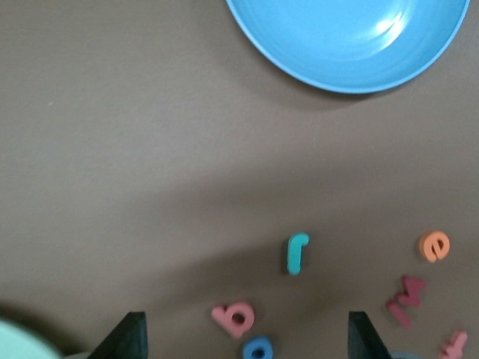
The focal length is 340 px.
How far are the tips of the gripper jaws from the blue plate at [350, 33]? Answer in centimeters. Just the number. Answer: 23.7
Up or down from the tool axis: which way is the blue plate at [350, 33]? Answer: up
